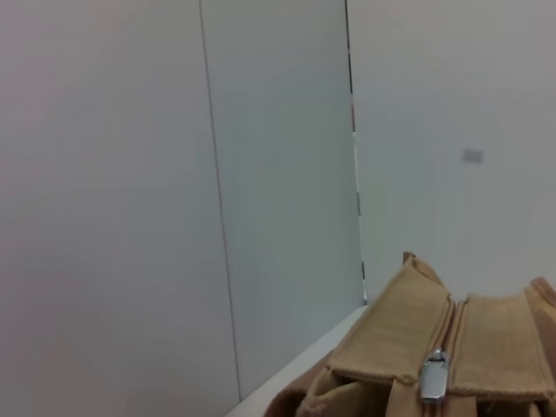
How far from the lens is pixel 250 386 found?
704 millimetres

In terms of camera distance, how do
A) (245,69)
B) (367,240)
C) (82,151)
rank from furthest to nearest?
(367,240) → (245,69) → (82,151)

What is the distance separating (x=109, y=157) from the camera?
48.8cm

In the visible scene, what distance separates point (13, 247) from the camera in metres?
0.425

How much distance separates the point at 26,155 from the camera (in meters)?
0.428

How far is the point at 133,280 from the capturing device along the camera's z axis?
0.524 meters

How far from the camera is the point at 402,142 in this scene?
0.881m

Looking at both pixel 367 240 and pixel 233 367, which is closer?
pixel 233 367

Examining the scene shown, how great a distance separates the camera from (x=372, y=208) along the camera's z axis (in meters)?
0.929

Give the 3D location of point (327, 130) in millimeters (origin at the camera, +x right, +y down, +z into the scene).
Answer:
(87, -127, 835)

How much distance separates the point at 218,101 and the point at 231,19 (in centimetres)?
9.9

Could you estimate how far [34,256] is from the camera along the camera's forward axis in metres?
0.438

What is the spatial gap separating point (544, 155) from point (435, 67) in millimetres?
209

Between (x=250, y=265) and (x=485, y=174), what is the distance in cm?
40.6

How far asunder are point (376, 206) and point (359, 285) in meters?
0.150

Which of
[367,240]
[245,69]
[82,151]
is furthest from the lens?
[367,240]

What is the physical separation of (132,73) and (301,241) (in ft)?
1.260

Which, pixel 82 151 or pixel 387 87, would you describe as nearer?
pixel 82 151

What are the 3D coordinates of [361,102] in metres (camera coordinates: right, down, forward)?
(0.152, -0.185, 0.902)

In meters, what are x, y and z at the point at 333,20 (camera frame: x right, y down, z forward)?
(0.096, -0.300, 0.838)

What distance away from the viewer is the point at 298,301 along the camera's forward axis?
0.798m

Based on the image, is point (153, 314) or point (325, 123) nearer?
point (153, 314)

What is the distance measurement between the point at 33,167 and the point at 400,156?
0.612 meters
